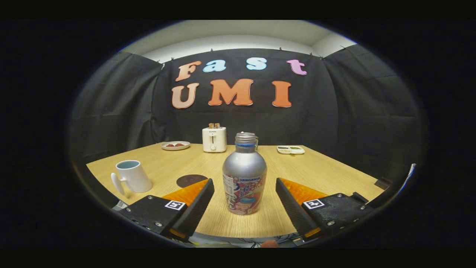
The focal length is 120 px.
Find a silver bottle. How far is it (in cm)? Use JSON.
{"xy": [244, 175], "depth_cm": 16.6}
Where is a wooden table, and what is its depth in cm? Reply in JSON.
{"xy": [327, 171], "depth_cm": 35.8}
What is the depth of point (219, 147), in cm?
70.8
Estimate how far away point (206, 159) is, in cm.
59.0
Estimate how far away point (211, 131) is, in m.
0.695
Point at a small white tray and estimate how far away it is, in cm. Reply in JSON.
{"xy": [291, 149], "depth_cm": 69.3}
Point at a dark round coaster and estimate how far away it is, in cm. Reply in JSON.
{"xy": [189, 180], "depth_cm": 33.9}
